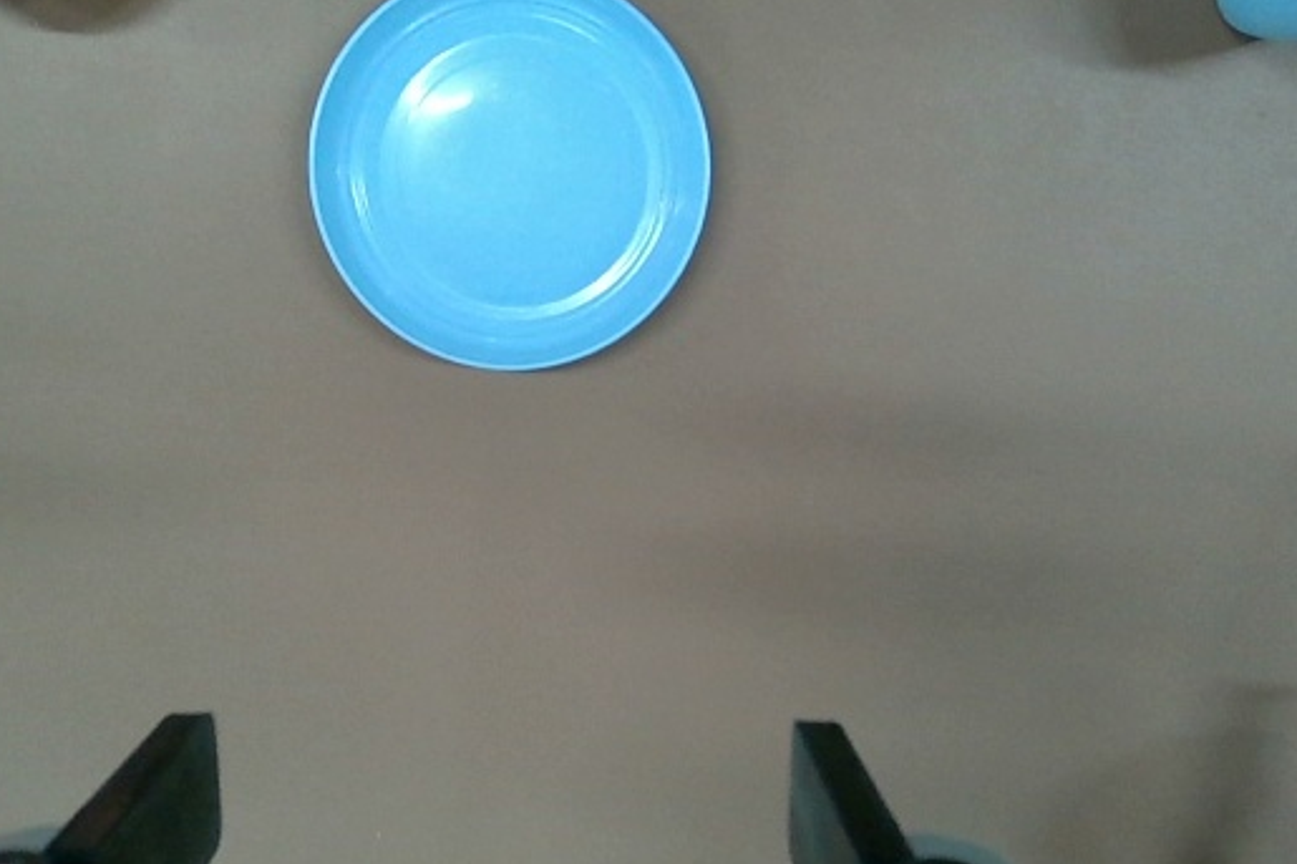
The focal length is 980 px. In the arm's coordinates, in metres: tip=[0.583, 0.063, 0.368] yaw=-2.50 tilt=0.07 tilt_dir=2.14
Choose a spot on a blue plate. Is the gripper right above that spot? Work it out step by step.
Blue plate: at (509, 164)
Where the gripper would land: (554, 377)
Gap right in the image ≈ -0.022 m
Gap up in the image ≈ 0.111 m
Image right, in the arm's axes = (cos(yaw), sin(yaw)) = (cos(-2.50), sin(-2.50)) = (-0.801, -0.598)
Image up, in the arm's axes = (-sin(yaw), cos(yaw)) = (0.598, -0.801)
Move = gap right · image right + gap up · image up = -0.022 · (-0.801, -0.598) + 0.111 · (0.598, -0.801) = (0.084, -0.076) m
Goal = tip + move = (0.583, 0.063) + (0.084, -0.076) = (0.667, -0.013) m
Length of the move = √(0.084² + (-0.076)²) = 0.113 m
Lined up (within 0.02 m)? 0.113 ≥ 0.02, so no
